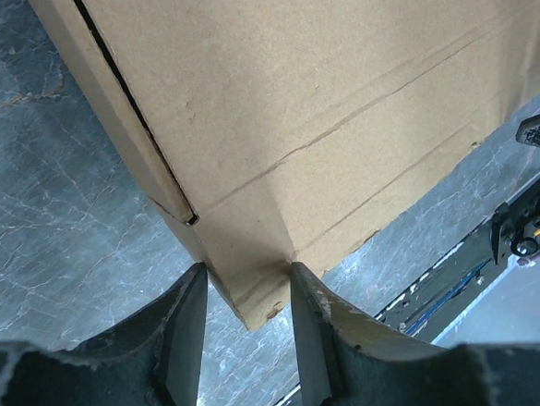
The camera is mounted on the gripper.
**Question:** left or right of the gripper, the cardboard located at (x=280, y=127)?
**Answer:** right

